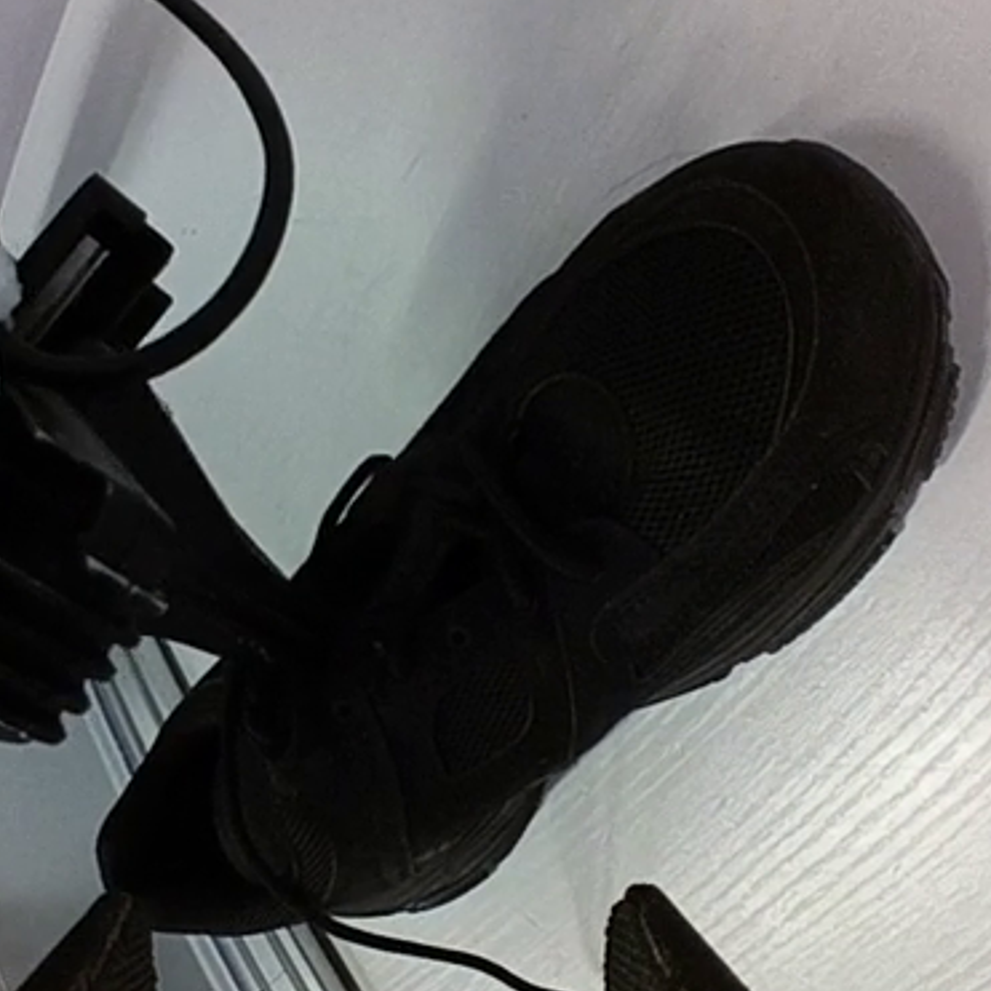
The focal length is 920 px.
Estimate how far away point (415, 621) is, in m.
0.190
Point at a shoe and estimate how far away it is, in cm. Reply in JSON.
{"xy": [695, 436], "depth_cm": 16.1}
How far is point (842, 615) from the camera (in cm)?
20.0
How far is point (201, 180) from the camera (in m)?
0.414
